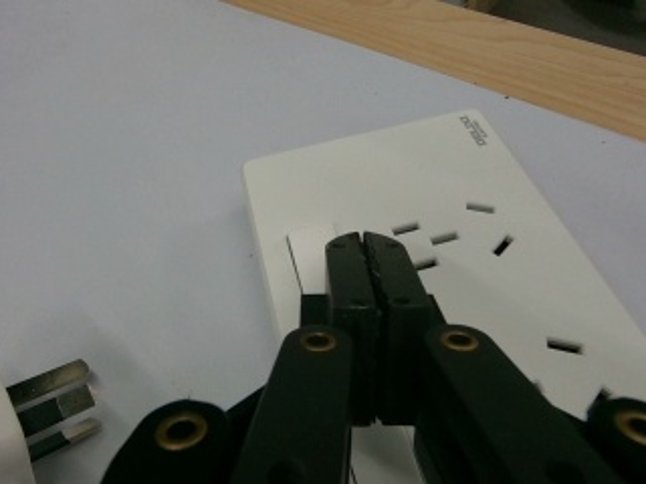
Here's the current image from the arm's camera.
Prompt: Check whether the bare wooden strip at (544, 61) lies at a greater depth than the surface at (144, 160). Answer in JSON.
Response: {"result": true}

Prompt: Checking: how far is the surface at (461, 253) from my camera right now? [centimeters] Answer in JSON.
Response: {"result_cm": 12.0}

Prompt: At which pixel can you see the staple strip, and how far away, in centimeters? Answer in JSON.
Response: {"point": null, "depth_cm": null}

